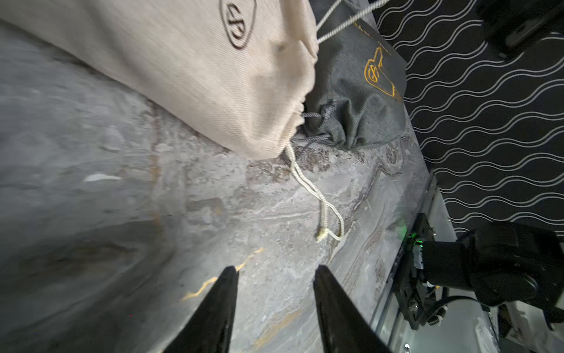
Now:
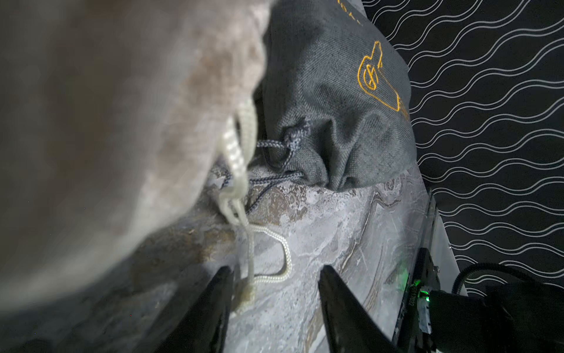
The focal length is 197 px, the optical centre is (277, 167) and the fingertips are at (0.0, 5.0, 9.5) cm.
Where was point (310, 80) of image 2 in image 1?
[335, 77]
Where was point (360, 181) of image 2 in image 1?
[366, 140]
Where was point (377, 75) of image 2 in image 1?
[378, 71]
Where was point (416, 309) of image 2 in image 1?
[412, 252]
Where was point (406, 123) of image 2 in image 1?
[398, 104]
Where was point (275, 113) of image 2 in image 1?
[314, 96]
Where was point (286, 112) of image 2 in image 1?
[322, 96]
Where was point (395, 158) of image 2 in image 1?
[389, 125]
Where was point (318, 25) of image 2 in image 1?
[339, 42]
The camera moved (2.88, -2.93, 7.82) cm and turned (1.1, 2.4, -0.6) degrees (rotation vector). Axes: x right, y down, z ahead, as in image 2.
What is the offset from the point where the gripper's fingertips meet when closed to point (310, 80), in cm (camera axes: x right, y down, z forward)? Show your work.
In image 1: (335, 77)
Lens distortion: small
Corrected for the turn = (335, 77) rotated by (-1.1, -2.4, 0.6) degrees = (327, 83)
Shift in x = 327 - 310 = 17 px
Pixels from centre = 327 - 277 = 50 px
Depth = (focal length * move right - pixels from centre * move ahead) / shift = (197 * 2.88 - 50 * 7.82) / 17 = (567.36 - 391) / 17 = 176.36 / 17 = 10.4 cm
Right of the camera ≈ 1.7 cm
Down from the camera ≈ -4.2 cm
Offset = (right, down, depth) - fingertips = (1.7, -4.2, 10.4) - (0.0, 5.0, 9.5) = (1.7, -9.2, 0.9) cm
Would the fingertips close on that exact spot? no
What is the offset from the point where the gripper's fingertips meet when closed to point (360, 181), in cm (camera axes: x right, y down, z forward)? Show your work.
In image 1: (366, 140)
Lens distortion: small, but non-square pixels can throw off triangulation
Depth by eye ≈ 12.6 cm
Right of the camera = (x - centre x) * depth / focal length = (360 - 277) * 12.6 / 197 = 5.3 cm
Down from the camera = (y - centre y) * depth / focal length = (181 - 167) * 12.6 / 197 = 0.9 cm
Offset = (right, down, depth) - fingertips = (5.3, 0.9, 12.6) - (0.0, 5.0, 9.5) = (5.3, -4.1, 3.1) cm
Would the fingertips close on that exact spot? no
